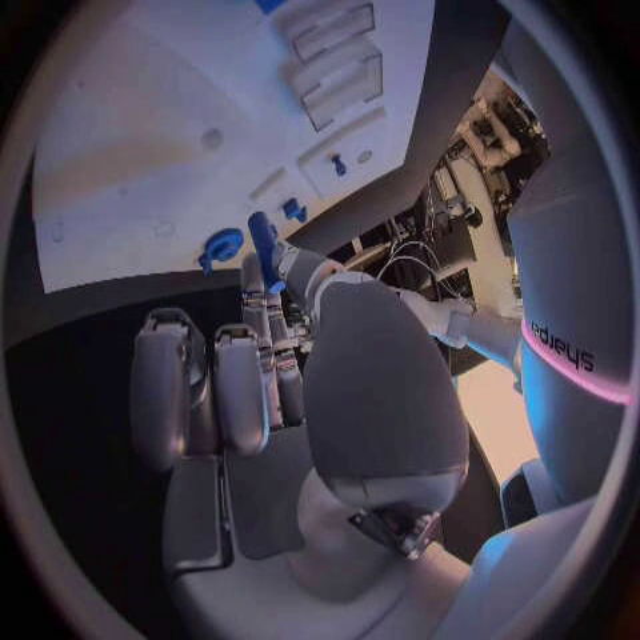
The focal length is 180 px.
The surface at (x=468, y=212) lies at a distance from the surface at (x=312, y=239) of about 150.9 centimetres.
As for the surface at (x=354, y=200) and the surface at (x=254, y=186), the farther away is the surface at (x=354, y=200).
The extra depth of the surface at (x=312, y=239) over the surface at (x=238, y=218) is 24.8 centimetres.
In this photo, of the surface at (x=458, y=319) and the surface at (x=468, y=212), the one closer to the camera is the surface at (x=458, y=319).
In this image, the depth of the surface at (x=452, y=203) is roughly 108.5 centimetres.
